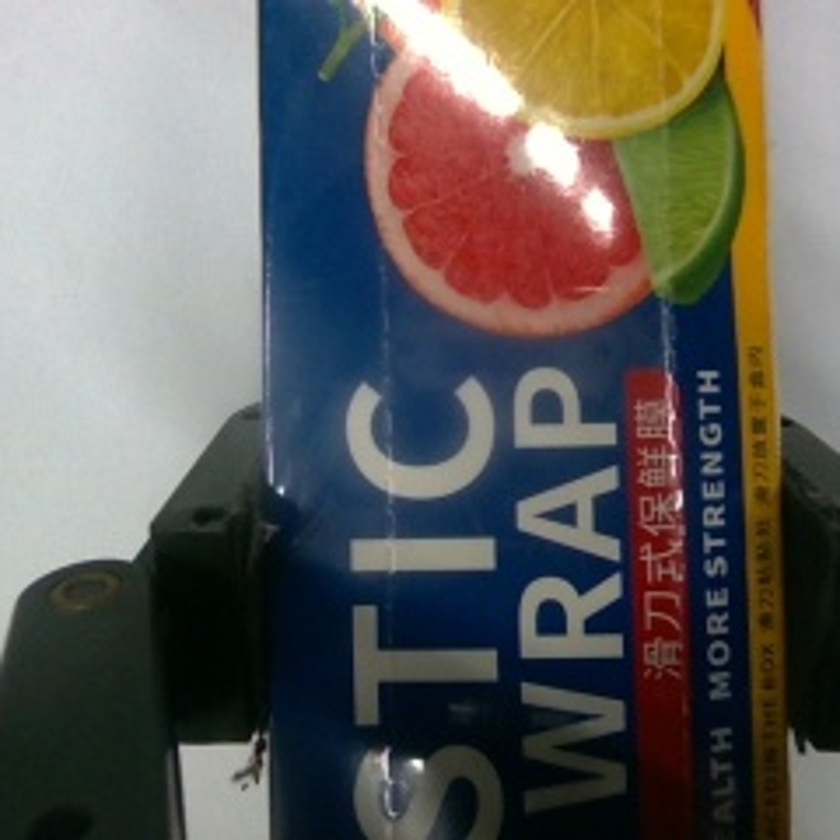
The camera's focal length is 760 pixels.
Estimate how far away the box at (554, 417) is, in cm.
7.0
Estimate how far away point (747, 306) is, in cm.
7.0
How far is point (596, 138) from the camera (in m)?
0.070
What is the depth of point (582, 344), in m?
0.069
